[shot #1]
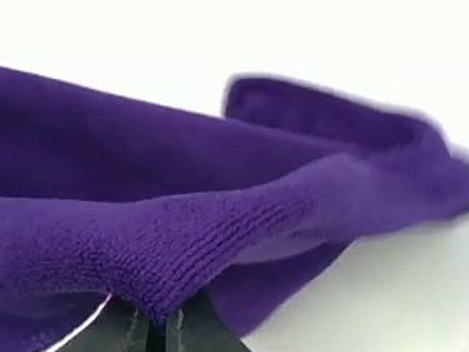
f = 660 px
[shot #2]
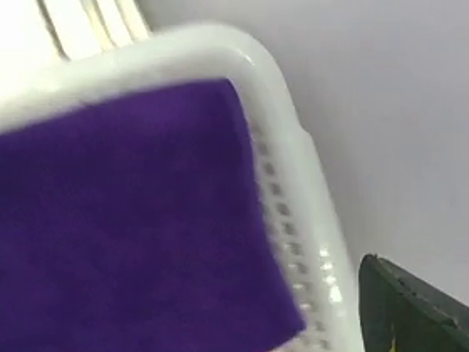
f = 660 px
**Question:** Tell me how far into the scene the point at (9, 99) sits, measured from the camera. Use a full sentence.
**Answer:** Relative to the camera, the point at (9, 99) sits at a depth of 26.8 centimeters.

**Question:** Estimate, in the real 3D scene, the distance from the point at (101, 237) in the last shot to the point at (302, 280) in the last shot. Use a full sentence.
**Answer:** Going straight from the point at (101, 237) in the last shot to the point at (302, 280) in the last shot covers 9.8 centimeters.

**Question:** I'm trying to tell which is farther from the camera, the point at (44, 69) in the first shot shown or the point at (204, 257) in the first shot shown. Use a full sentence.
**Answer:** Of the point at (44, 69) in the first shot shown and the point at (204, 257) in the first shot shown, the one sitting further away is the point at (44, 69) in the first shot shown.

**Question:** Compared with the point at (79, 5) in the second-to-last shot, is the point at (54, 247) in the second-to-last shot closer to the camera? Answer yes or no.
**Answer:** Yes

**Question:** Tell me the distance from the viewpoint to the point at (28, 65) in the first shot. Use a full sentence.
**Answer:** Judging by eye, the point at (28, 65) in the first shot is 56.0 centimeters from the camera.

